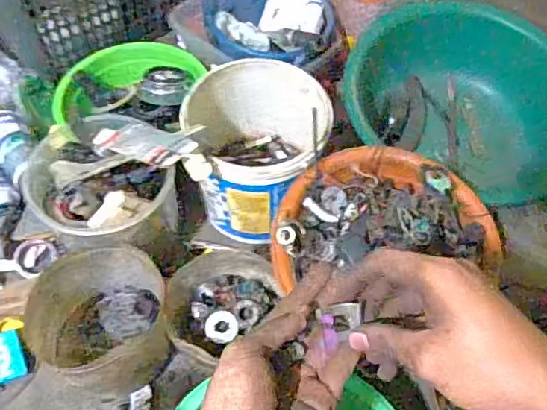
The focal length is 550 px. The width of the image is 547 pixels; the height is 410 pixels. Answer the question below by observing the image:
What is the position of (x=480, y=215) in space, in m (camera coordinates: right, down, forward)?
(0.241, 0.012, 0.632)

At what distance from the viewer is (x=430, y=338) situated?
12.77 inches

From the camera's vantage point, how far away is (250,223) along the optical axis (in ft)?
2.417

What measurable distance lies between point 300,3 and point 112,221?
448 mm

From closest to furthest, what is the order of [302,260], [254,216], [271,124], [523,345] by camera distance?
[523,345], [302,260], [254,216], [271,124]

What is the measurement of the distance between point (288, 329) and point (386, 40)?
605mm

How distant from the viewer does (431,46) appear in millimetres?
855

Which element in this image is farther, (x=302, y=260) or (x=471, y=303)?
(x=302, y=260)

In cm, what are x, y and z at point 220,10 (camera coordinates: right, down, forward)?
(-8.4, -31.2, 89.4)

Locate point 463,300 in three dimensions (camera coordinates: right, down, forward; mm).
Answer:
(110, 55, 316)

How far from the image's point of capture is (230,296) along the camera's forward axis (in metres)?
0.684

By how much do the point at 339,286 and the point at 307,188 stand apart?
0.262 metres

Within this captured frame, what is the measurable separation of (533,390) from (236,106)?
1.988 feet

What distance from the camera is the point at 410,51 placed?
0.855 metres

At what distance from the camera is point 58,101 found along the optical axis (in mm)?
840

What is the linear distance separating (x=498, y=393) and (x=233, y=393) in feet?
0.488

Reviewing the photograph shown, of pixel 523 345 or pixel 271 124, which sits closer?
pixel 523 345

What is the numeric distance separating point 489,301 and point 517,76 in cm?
63.9

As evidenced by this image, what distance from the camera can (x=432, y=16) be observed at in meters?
0.845

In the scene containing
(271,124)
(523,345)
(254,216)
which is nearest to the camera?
(523,345)

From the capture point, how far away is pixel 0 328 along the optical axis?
733mm

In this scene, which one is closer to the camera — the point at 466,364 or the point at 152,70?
the point at 466,364

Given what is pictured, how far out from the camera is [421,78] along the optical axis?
2.830ft
